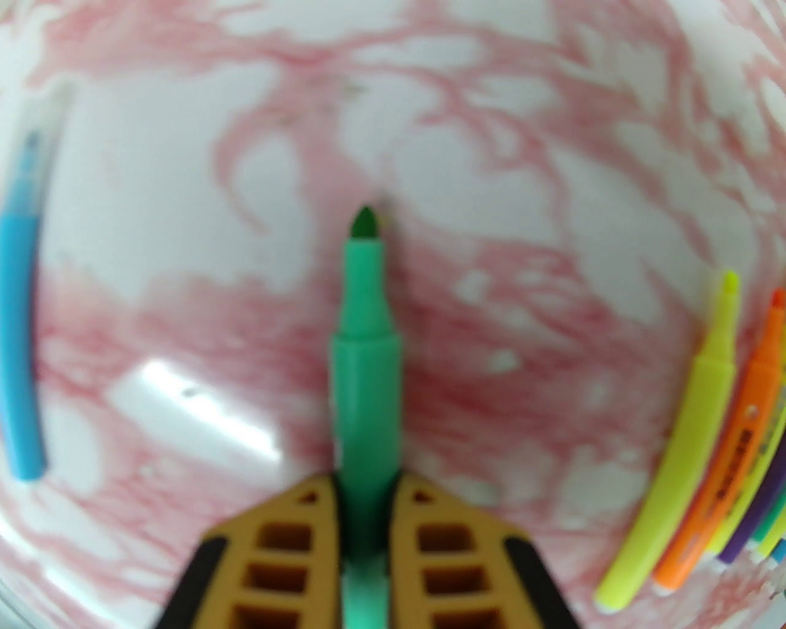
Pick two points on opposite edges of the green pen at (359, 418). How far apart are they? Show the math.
Physical span ~ 1.4 cm
Endpoints: (335, 418), (400, 418)
Span in pixels = 400 - 335 = 65 px
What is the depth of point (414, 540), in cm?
6.1
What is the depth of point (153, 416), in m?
0.10
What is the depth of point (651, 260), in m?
0.09
